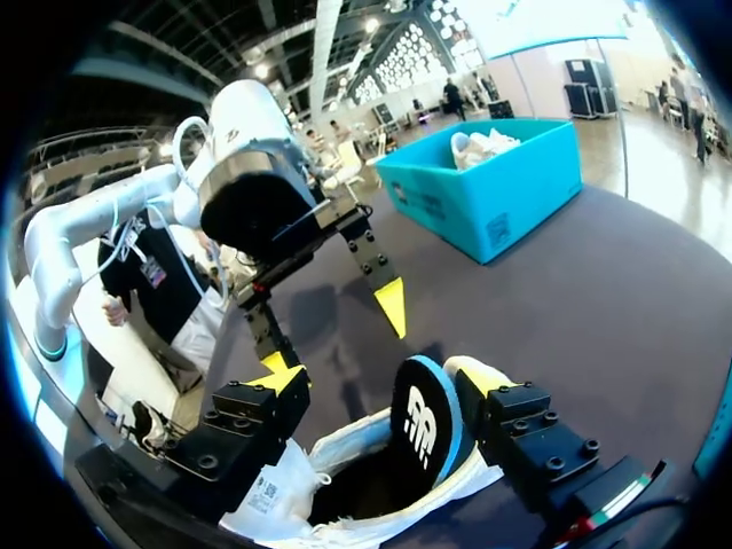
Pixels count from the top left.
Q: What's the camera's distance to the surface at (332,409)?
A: 26.4 cm
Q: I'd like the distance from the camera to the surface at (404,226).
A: 53.0 cm
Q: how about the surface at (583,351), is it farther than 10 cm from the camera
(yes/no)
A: yes
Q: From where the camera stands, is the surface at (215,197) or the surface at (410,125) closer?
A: the surface at (215,197)
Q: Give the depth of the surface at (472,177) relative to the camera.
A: 24.9 cm
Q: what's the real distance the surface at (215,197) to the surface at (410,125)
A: 711.0 cm
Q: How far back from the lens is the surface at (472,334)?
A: 25.1 cm
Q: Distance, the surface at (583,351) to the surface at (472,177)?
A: 23.1 cm
